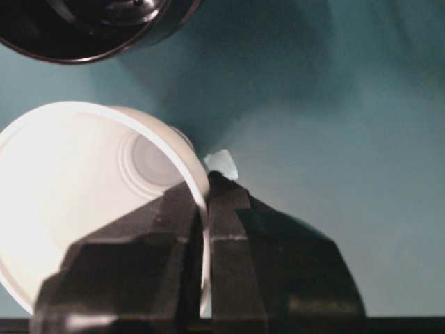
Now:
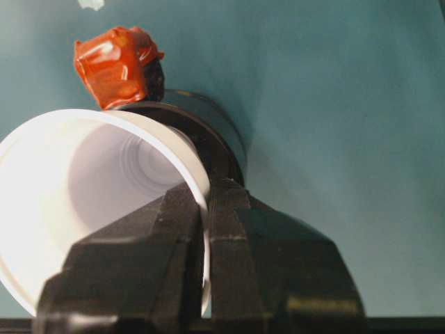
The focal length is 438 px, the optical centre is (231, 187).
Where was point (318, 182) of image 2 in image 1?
out of view
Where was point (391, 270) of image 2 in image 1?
[432, 92]
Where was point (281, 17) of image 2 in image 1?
out of view
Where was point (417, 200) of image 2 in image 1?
out of view
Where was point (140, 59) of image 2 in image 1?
out of view
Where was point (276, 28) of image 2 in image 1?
out of view
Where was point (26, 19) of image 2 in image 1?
out of view
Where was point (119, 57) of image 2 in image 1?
out of view
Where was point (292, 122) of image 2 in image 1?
out of view
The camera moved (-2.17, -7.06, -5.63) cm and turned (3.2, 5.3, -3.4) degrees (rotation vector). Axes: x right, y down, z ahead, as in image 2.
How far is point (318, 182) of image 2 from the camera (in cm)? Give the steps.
In image 1: out of view, so can't triangulate
Depth ≈ 22.8 cm
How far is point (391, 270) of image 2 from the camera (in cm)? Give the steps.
In image 1: (432, 92)
Lens distortion: small
Corrected for the turn = (432, 92) rotated by (-3.2, -5.3, 3.4) degrees = (387, 131)
Parallax in y = 131 - 270 = -139 px
Pixels from centre = 131 - 187 = -56 px
Depth = (focal length · move down - pixels from centre · move ahead) / parallax = (438 · (-7.06) - (-56) · (-5.63)) / (-139) = (-3092.28 - 315.28) / (-139) = -3407.56 / (-139) = 24.5 cm
